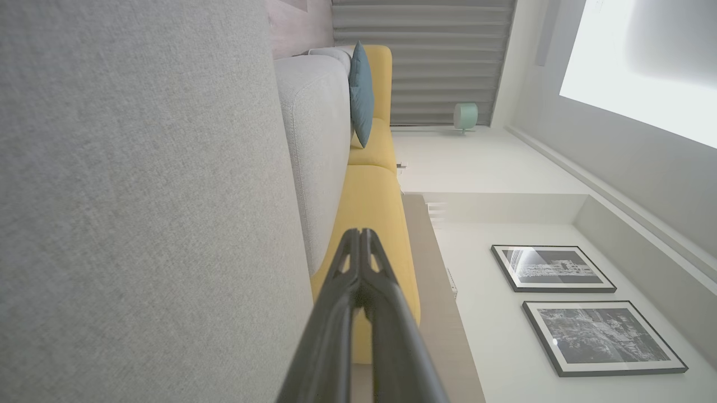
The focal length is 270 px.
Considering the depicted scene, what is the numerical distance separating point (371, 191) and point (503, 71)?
9.835 feet

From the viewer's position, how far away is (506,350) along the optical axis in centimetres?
127.5

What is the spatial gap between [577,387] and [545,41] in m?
3.404

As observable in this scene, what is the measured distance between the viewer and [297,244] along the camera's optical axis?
45.1cm

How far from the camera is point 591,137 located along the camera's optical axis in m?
2.295

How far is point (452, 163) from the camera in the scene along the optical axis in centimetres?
257.6

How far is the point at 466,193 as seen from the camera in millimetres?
2092

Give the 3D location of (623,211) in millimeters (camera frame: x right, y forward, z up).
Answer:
(1856, 1839, 14)

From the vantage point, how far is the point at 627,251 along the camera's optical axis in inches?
66.97

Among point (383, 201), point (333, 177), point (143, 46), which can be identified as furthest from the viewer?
point (383, 201)

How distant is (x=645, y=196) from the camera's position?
1798 millimetres

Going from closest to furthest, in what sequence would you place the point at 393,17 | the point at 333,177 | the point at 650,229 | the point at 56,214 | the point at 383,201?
1. the point at 56,214
2. the point at 333,177
3. the point at 383,201
4. the point at 650,229
5. the point at 393,17

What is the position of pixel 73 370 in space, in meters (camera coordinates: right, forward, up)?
(-0.131, 0.117, -0.072)

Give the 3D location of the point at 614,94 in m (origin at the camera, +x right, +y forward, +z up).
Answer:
(2.168, 2.207, 1.004)

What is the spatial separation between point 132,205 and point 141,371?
97 mm

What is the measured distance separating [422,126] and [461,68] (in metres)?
0.822

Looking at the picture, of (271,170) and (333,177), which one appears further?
(333,177)

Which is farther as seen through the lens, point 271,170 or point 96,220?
point 271,170

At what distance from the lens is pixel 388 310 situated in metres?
0.069

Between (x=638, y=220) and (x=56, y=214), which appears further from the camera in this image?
(x=638, y=220)

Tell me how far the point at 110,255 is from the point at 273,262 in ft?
0.674

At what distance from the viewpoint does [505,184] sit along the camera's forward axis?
219.8 cm

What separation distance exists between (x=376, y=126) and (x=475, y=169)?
3.246 ft
